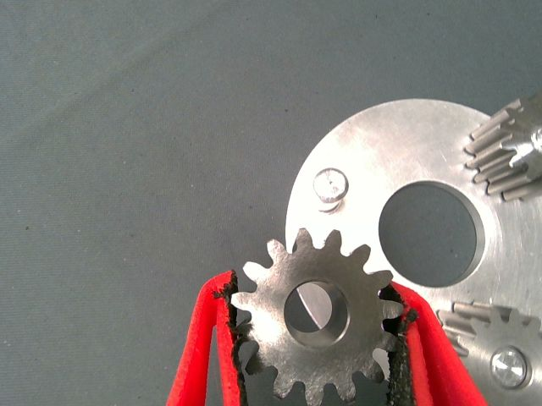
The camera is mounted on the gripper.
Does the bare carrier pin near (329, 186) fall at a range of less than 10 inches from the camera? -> Yes.
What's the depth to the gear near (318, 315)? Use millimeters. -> About 144 millimeters.
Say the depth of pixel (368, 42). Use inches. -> About 6.8 inches.
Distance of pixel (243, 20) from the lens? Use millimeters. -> About 176 millimeters.
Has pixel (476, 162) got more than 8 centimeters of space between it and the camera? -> Yes.
